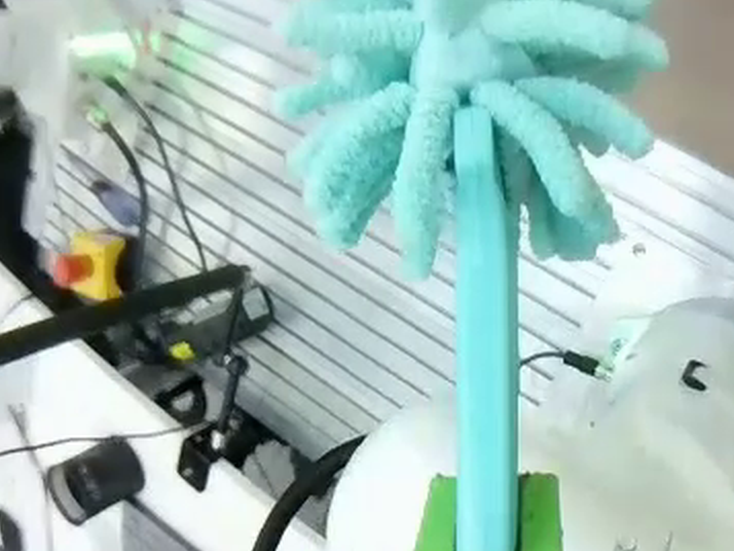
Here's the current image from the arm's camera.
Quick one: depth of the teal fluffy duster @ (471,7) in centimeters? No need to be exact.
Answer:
12 cm.
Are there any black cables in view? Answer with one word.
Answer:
Yes
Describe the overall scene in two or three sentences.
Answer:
A gripper with green pads holds a fluffy tool by its handle above a pale, grooved surface. Around it are cables, black brackets and bars, a yellow box with a red button, and white rounded equipment. The setting looks like a robotics workspace.
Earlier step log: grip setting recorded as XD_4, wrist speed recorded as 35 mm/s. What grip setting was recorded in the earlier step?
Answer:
XD_4
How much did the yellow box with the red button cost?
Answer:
The photo can't show what it cost, so I can't tell.
